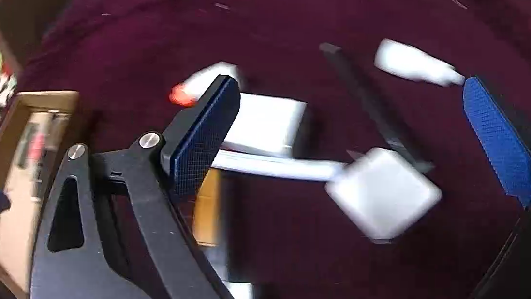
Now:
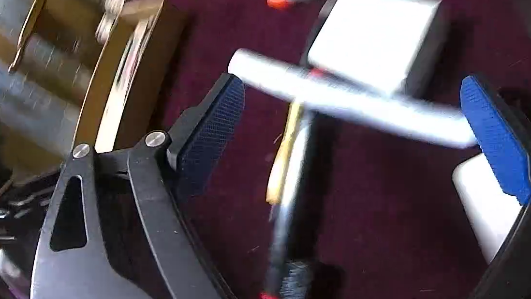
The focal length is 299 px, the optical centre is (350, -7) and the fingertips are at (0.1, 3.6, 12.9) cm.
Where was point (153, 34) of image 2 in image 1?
[66, 121]
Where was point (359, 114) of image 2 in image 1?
[261, 169]
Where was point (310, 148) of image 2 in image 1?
[228, 201]
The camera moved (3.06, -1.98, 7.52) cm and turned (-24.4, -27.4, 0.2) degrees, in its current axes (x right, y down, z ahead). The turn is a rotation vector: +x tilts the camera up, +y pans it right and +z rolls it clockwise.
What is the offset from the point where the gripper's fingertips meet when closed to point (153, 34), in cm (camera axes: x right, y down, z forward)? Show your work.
Same point in image 1: (66, 121)
Lens distortion: too large to triangulate
Depth by eye ~ 26.3 cm
Right of the camera ~ -20.8 cm
Down from the camera ~ 4.3 cm
Offset = (right, down, depth) - fingertips = (-20.8, 4.3, 26.3) - (0.1, 3.6, 12.9) = (-20.9, 0.7, 13.4) cm
Between the fingers? no
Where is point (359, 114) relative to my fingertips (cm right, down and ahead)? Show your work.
Same point in image 1: (261, 169)
Lens distortion: too large to triangulate
Depth by eye ~ 13.6 cm
Right of the camera ~ 0.5 cm
Down from the camera ~ 5.8 cm
Offset = (right, down, depth) - fingertips = (0.5, 5.8, 13.6) - (0.1, 3.6, 12.9) = (0.4, 2.2, 0.7) cm
Between the fingers? no
